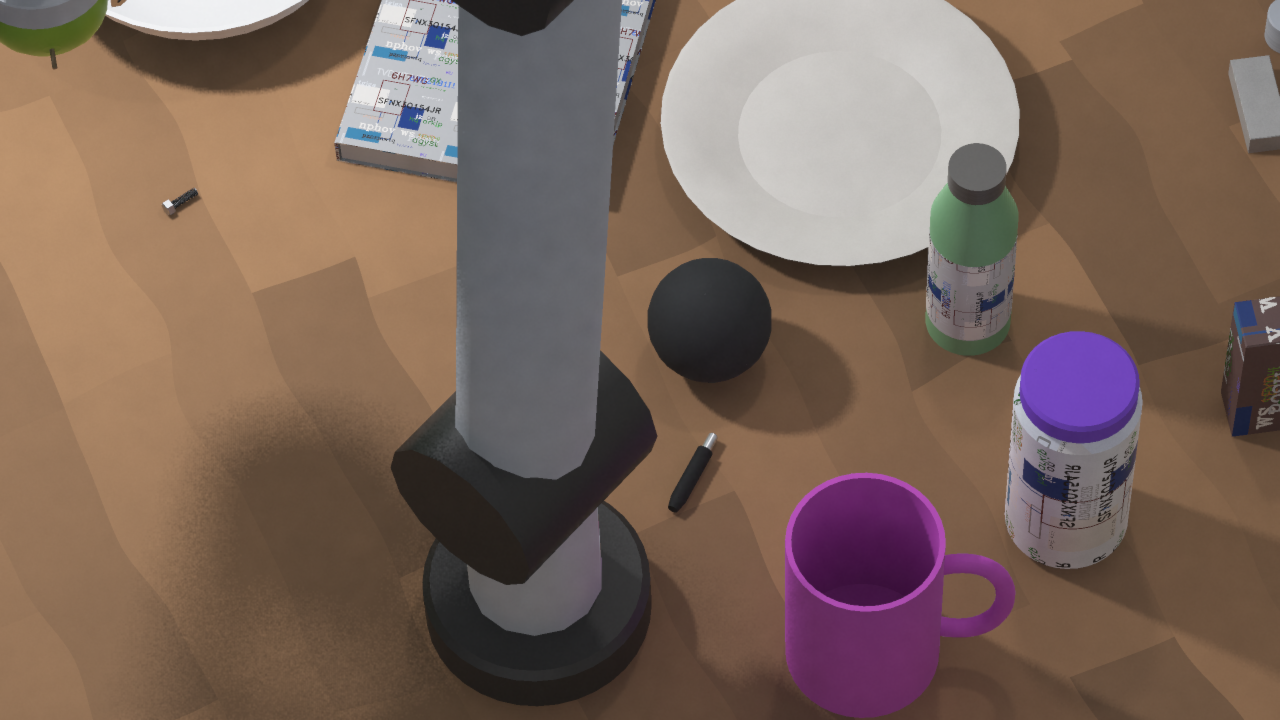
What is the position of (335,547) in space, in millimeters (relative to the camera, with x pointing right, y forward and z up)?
(-161, 2414, -99)

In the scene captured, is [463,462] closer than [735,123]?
Yes

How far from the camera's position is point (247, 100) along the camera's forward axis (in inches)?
101.19

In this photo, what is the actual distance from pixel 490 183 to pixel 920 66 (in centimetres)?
62.9

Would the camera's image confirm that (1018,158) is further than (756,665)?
Yes

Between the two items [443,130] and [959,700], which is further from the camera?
[443,130]

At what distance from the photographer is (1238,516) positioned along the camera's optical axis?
240.9cm

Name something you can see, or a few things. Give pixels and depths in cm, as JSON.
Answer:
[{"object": "jar", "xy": [1073, 450], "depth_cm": 229.1}, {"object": "plug", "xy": [692, 473], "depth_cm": 242.2}]

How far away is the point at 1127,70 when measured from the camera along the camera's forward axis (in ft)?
8.415

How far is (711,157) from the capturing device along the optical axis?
8.291 ft

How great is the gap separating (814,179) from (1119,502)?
0.947ft

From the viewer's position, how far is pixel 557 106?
1917 millimetres

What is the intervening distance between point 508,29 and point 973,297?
63.9 centimetres

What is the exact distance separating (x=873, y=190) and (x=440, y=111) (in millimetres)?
244

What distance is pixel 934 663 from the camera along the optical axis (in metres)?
2.352

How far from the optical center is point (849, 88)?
2.559 metres

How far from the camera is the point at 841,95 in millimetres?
2556

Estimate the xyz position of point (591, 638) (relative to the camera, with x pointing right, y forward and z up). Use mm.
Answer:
(-25, 2341, -142)
